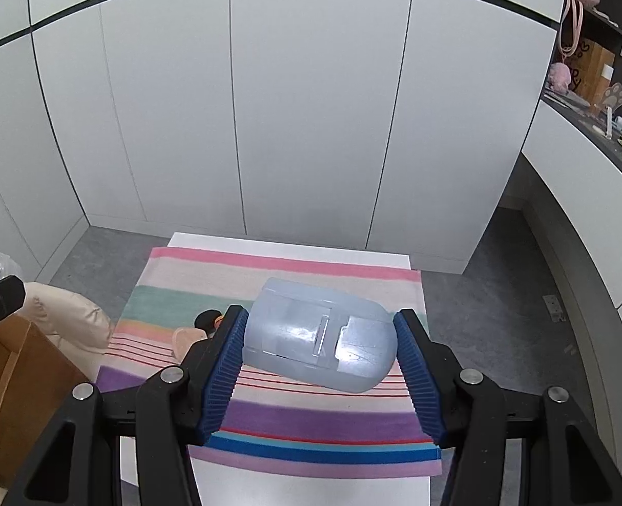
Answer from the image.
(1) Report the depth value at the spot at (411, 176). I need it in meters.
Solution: Roughly 0.950 meters from the viewpoint.
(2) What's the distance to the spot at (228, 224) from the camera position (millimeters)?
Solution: About 1211 millimeters.
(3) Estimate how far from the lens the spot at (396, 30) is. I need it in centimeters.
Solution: Approximately 63.6 centimeters.
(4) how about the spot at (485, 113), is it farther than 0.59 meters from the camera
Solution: Yes
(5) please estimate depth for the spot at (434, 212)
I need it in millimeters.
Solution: I'd say 1039 millimeters.
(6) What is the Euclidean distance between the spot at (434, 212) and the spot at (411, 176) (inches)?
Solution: About 6.9 inches.
